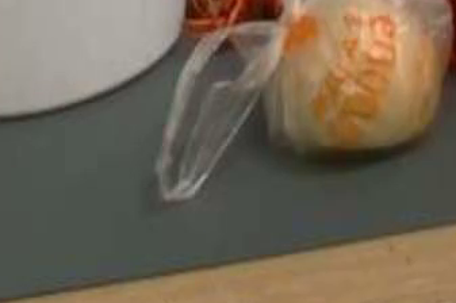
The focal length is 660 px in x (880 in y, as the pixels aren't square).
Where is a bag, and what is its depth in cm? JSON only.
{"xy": [349, 66], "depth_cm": 28.5}
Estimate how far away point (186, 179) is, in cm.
29.9
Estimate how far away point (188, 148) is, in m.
0.299
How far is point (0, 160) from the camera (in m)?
0.357
